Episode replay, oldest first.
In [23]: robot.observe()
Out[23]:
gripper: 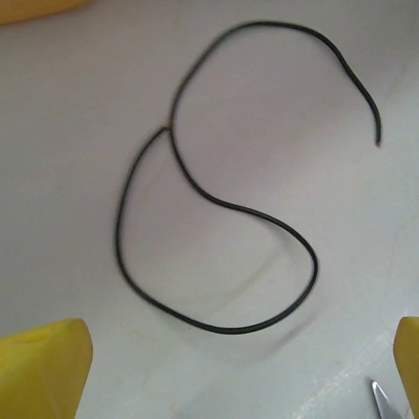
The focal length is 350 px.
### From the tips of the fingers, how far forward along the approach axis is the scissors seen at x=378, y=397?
Approx. 5.6 cm.

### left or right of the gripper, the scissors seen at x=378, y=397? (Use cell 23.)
Right.

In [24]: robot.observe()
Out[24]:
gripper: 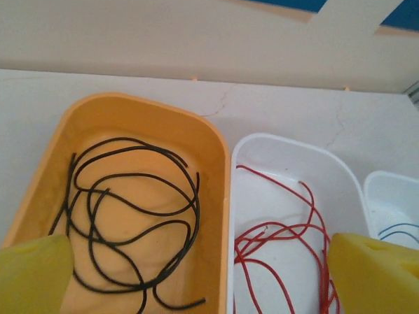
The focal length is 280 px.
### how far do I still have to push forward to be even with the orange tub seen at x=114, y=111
Approx. 20.6 cm.

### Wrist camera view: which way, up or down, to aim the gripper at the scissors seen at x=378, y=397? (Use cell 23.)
Down.

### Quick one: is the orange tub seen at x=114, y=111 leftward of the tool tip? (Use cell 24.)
Yes.

